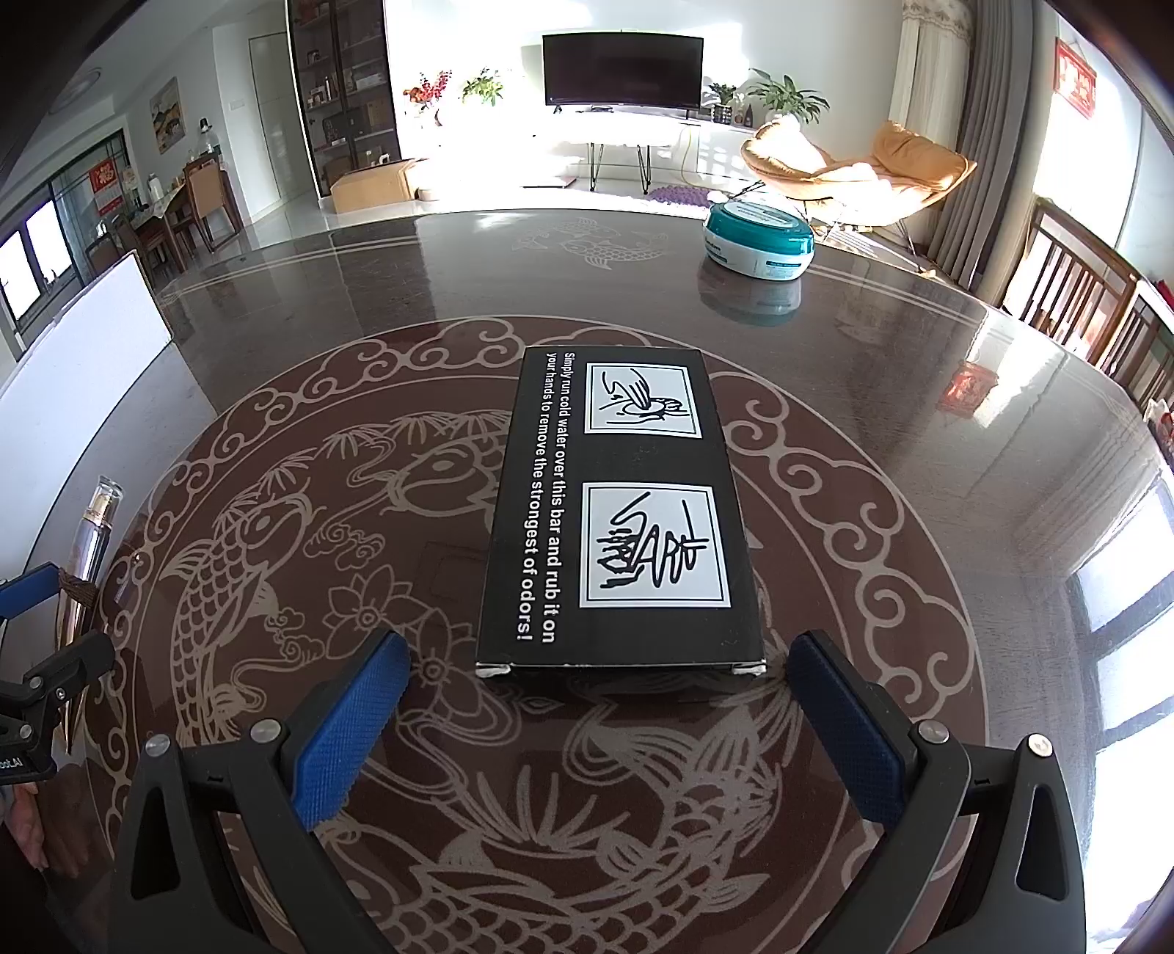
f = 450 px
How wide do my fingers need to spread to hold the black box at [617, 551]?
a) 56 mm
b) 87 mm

a)

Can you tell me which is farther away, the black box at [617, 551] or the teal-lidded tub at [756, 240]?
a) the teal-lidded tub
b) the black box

a)

